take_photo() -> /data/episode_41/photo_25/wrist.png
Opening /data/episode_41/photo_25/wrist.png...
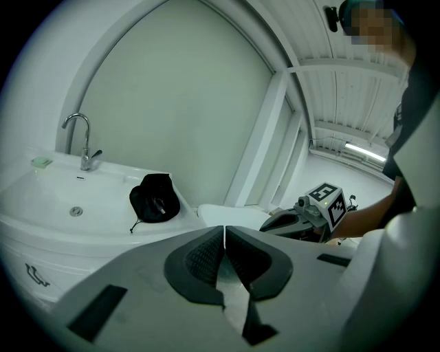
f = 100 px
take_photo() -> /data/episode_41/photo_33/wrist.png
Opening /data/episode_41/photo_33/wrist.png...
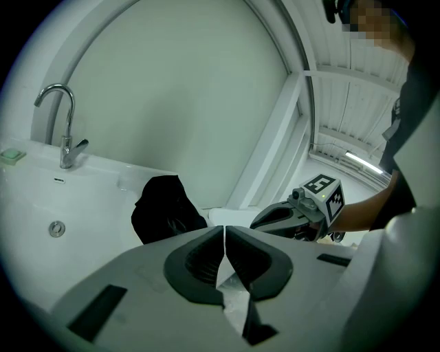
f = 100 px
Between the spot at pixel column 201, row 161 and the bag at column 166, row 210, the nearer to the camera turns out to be the bag at column 166, row 210.
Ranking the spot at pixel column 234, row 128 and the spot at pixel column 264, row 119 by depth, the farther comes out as the spot at pixel column 264, row 119.
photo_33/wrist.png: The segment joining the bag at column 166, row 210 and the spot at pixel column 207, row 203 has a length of 824 millimetres.
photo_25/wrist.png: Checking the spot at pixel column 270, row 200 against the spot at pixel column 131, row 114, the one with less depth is the spot at pixel column 131, row 114.
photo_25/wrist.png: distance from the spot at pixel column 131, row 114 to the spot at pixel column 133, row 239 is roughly 693 millimetres
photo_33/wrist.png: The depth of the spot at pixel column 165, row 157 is 577 millimetres.
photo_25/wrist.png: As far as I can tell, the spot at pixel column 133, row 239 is 176 millimetres from the camera.
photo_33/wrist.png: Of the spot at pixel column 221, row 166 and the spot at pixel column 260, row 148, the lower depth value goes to the spot at pixel column 221, row 166.
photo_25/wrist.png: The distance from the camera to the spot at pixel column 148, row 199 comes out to 315 millimetres.
